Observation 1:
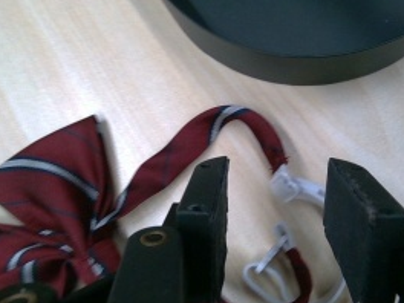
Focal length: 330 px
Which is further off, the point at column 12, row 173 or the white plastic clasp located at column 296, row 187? the point at column 12, row 173
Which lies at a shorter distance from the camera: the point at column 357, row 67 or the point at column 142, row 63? the point at column 357, row 67
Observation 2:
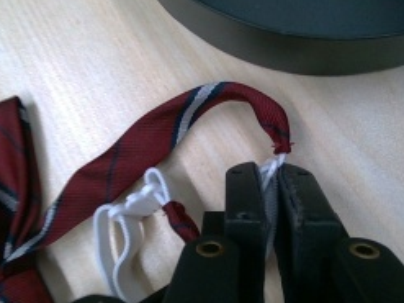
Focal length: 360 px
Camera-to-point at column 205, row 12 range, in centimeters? ~9.7 cm
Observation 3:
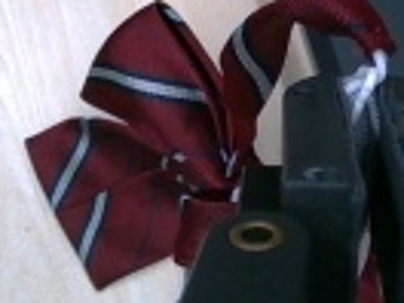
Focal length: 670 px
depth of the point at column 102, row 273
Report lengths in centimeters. ~26.1 cm
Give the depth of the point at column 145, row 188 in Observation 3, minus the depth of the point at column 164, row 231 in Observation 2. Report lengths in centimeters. 14.5 cm
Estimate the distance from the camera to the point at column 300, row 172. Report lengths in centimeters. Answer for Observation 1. ~14.3 cm
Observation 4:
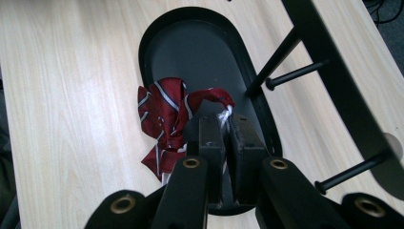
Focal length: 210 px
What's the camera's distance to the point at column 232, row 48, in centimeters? ~32.4 cm
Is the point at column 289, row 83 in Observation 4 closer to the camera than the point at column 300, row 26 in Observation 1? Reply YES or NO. NO
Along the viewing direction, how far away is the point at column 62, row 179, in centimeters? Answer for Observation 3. ~26.7 cm
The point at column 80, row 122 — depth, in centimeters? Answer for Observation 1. ~16.3 cm
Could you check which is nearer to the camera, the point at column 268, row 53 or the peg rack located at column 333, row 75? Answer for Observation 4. the peg rack located at column 333, row 75
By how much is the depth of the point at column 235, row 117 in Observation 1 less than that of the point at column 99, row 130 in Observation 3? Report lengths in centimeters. 11.5 cm
